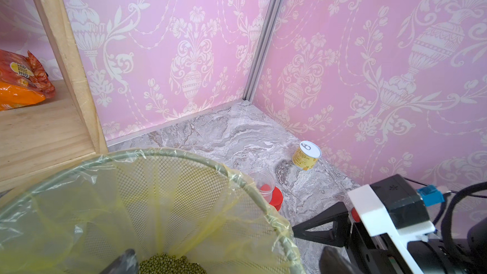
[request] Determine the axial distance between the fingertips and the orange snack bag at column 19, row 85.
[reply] 20.3 cm from the fingertips.
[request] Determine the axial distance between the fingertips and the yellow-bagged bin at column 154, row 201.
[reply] 12.0 cm from the fingertips.
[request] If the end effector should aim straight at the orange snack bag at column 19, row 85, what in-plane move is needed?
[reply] 28.7 cm left and 4.7 cm up to line up with the orange snack bag at column 19, row 85.
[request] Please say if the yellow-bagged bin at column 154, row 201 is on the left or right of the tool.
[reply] The answer is left.
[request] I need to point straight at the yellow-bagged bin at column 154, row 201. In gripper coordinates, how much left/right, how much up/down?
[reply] In the gripper's frame, pointing the fingers straight at the yellow-bagged bin at column 154, row 201 calls for a shift of 9.4 cm left and 7.1 cm down.
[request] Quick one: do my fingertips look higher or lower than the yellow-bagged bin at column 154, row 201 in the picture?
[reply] The fingertips are lower in the picture.
